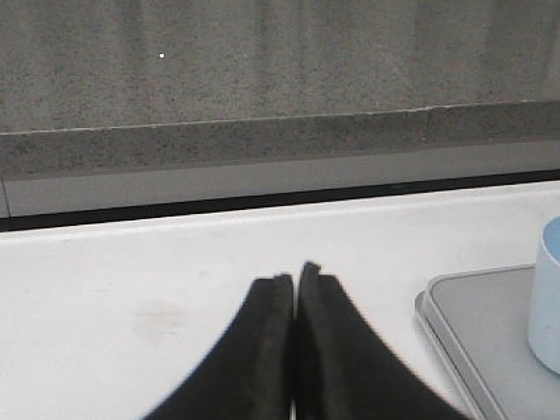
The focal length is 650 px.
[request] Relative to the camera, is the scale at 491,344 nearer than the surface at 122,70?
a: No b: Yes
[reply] b
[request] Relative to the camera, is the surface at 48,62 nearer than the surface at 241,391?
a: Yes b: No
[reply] b
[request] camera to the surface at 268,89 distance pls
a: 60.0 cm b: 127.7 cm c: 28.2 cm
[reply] a
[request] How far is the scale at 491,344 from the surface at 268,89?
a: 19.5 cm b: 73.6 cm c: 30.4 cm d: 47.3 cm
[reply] c
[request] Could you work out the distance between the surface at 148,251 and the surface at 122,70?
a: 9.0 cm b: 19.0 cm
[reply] b
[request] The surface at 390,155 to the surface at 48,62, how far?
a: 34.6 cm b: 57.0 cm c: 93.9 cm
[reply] a
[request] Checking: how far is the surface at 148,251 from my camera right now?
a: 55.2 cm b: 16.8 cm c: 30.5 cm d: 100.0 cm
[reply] a
